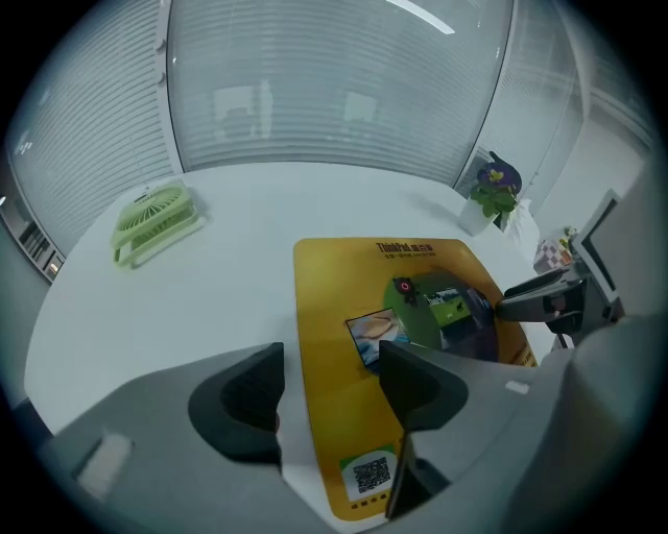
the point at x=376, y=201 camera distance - 11 in
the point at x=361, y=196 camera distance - 11 in
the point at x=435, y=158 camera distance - 19 in
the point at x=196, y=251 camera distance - 6 in
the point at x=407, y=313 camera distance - 5 in
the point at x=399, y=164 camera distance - 19 in
